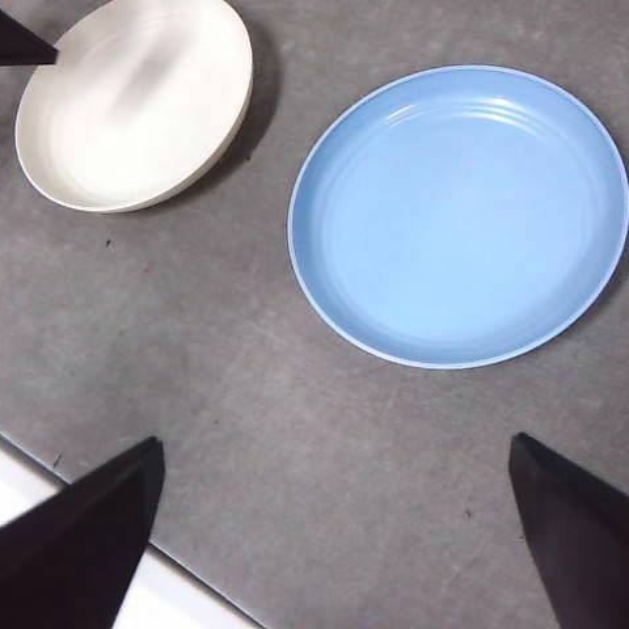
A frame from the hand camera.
Suppose the white plate at x=138, y=108 gets nudged to the left in the picture; would it end up more centred?
No.

Compared with the spot now at the image centre, does the blue plate at x=459, y=215 slip out of the picture later or earlier when the camera turns left?
Earlier.

